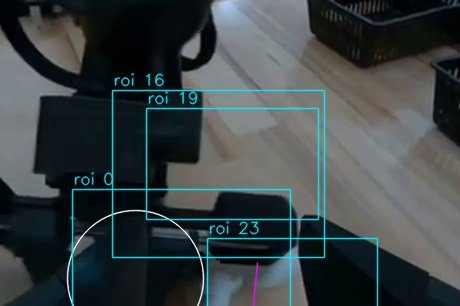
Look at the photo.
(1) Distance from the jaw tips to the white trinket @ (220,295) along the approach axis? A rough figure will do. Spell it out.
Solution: twelve centimetres
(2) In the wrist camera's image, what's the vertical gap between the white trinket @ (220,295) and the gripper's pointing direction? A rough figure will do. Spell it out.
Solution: eleven centimetres down
